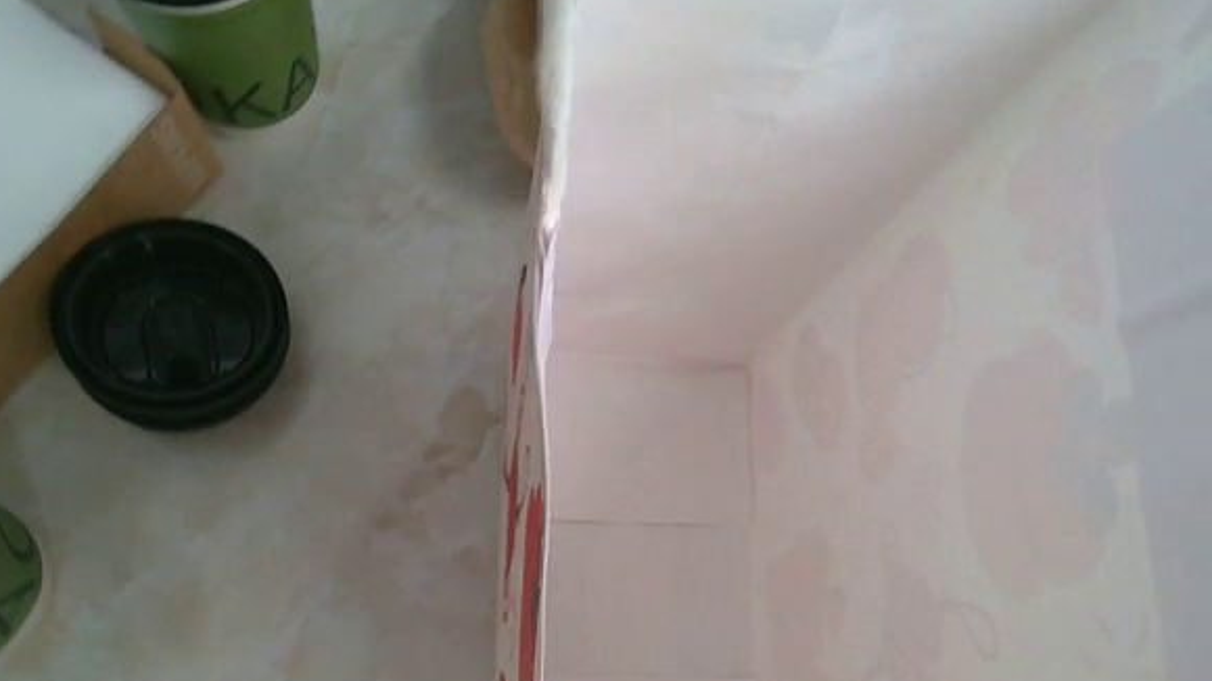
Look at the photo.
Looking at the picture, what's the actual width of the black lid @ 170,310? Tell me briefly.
Just about 8.9 cm.
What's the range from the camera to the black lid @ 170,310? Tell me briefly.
Estimated at 34.6 cm.
